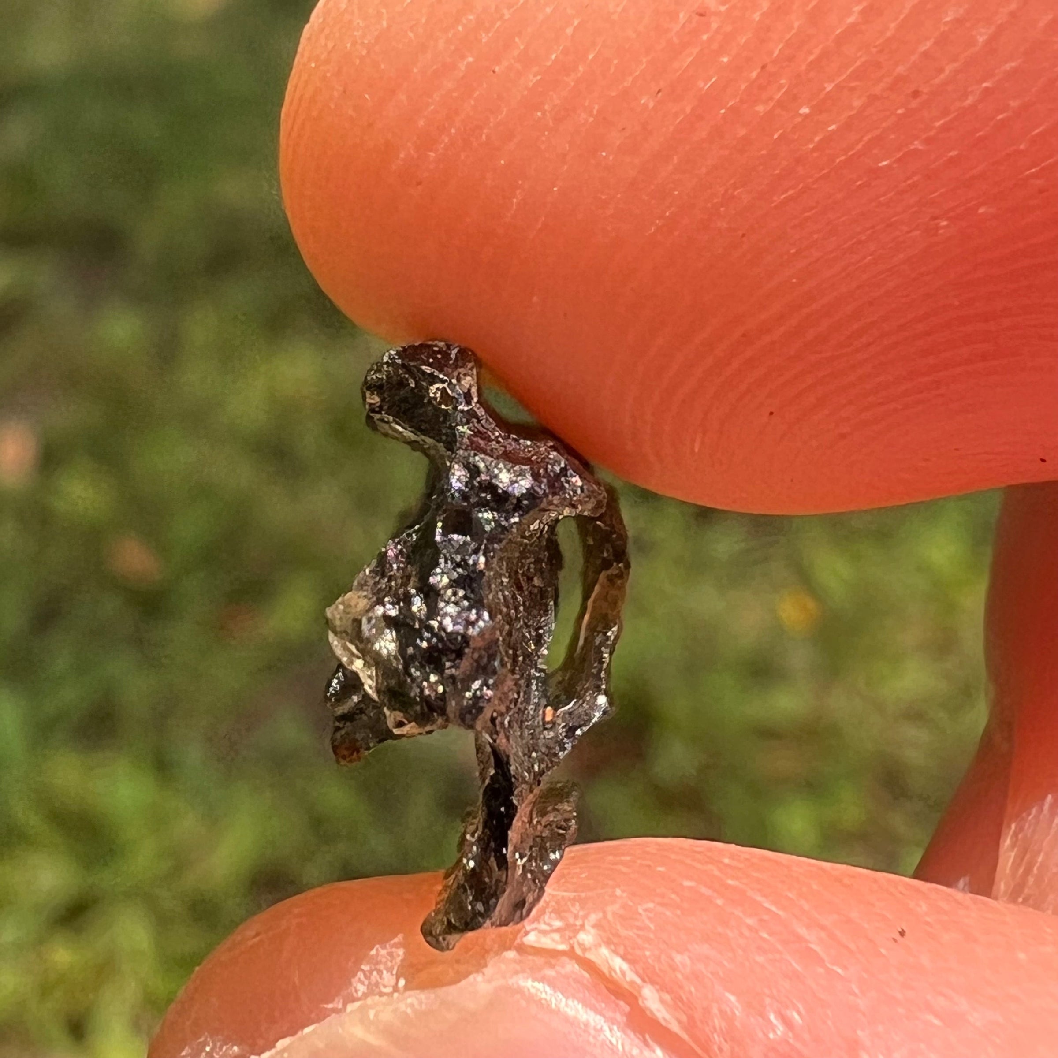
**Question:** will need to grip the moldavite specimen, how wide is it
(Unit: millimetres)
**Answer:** 8 millimetres

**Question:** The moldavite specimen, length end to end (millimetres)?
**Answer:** 17 millimetres

